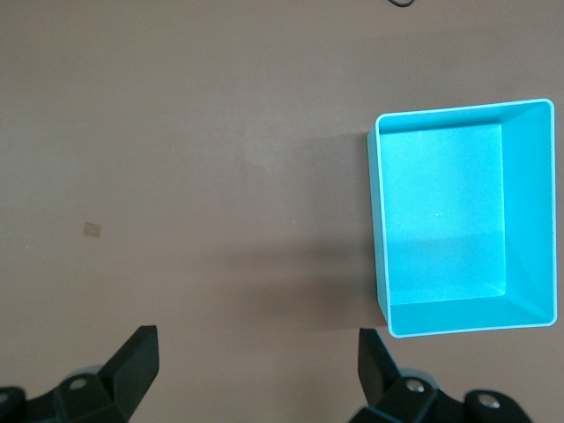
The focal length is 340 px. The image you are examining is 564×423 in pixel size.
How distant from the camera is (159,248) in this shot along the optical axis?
23.28 inches

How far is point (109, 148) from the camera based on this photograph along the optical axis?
577mm

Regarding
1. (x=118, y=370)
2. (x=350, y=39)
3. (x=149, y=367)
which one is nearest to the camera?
(x=118, y=370)

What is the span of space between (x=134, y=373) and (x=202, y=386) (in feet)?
1.830

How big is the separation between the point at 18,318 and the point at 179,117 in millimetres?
464

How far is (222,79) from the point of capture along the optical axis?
0.562 meters

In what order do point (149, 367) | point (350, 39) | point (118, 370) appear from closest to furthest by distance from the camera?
point (118, 370), point (149, 367), point (350, 39)

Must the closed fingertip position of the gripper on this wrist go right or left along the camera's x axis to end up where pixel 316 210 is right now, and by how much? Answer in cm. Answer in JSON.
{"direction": "right", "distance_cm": 6.6}

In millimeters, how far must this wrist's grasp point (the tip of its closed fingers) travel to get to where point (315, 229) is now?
424

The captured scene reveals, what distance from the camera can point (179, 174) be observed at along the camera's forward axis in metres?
0.579

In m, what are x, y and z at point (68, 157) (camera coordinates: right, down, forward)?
(-0.371, -0.095, 0.580)

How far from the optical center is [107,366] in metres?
0.117

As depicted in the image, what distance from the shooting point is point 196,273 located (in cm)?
59.4

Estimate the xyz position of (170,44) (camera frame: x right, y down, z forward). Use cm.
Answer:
(-18.8, -27.8, 55.9)

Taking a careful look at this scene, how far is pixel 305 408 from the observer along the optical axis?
24.09 inches

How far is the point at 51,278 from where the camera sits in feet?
1.971

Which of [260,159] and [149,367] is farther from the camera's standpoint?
[260,159]

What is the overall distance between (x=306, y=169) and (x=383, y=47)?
9.22 inches

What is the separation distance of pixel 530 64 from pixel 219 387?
759 millimetres

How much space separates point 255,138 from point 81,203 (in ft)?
1.056

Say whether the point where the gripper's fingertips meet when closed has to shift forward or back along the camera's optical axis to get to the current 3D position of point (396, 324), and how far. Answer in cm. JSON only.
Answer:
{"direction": "forward", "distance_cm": 36.6}

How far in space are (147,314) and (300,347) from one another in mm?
277

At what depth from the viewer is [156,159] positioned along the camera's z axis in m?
0.577

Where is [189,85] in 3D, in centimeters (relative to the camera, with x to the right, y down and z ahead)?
(-15.8, -21.2, 56.4)

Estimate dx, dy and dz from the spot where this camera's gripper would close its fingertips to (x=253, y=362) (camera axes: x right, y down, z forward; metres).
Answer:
(-0.044, 0.208, 0.442)
